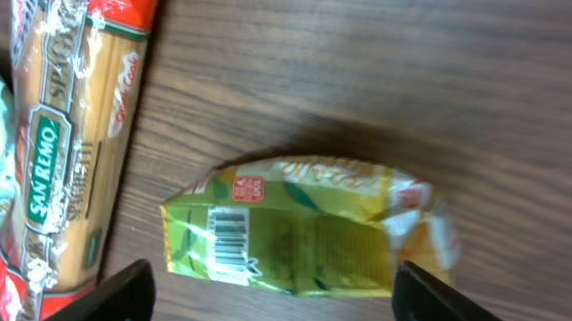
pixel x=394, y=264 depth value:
0.148 m
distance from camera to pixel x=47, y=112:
0.168 m
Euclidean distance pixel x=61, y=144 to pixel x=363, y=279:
0.169 m
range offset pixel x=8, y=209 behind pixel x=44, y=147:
0.031 m
